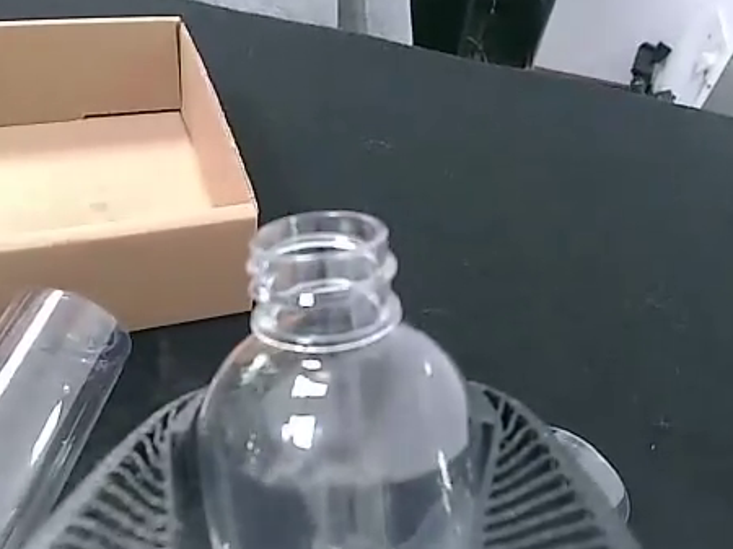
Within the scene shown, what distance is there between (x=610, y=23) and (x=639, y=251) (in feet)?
3.721

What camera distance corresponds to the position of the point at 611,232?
346 millimetres

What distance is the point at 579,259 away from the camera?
33.2 cm

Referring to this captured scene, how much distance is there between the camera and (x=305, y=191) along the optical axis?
354mm

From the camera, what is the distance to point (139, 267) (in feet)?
0.903

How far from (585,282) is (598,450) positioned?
3.31 inches

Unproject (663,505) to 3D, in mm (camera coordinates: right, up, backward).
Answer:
(101, -78, -252)

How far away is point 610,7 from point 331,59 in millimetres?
1053

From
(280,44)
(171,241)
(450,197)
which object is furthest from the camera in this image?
(280,44)

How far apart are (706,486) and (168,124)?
30.5cm

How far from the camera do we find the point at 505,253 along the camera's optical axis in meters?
0.333

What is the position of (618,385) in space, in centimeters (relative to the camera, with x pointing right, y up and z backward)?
(9.7, -4.3, -28.6)

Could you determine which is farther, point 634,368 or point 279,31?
point 279,31

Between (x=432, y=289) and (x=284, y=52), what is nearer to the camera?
(x=432, y=289)

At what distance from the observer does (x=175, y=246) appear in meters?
0.271

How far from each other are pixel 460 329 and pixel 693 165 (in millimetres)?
176

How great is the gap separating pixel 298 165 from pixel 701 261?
0.633 ft

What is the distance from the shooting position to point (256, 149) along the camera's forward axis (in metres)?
0.375

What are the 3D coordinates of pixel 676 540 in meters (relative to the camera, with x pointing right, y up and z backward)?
(0.102, -0.087, -0.244)

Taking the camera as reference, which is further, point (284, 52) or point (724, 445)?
point (284, 52)

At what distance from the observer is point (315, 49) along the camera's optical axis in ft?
1.459

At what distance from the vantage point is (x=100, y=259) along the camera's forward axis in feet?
0.880

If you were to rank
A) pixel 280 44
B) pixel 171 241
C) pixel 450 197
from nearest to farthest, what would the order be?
pixel 171 241 → pixel 450 197 → pixel 280 44
